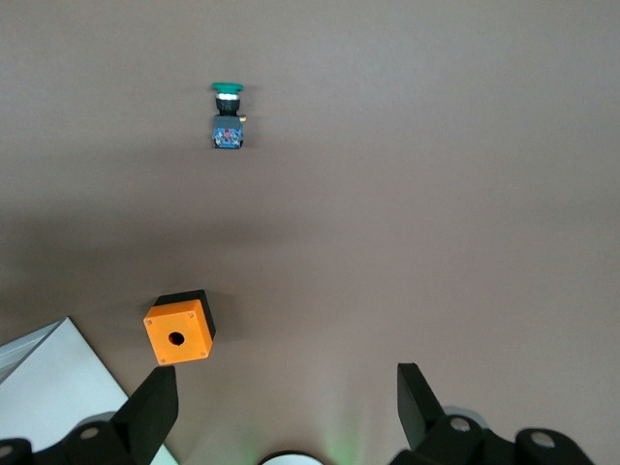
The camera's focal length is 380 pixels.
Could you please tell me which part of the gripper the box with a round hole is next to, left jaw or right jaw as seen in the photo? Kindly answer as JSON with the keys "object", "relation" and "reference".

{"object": "box with a round hole", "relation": "next to", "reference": "left jaw"}

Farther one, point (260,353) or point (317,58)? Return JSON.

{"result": "point (260,353)"}

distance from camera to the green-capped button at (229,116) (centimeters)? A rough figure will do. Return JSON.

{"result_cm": 47}

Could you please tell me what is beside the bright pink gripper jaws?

The gripper jaws are black, not pink.

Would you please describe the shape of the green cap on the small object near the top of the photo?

The green cap looks round and flat, like a disc seen from the side.

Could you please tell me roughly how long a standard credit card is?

A standard credit card is about 8.6 centimetres long.

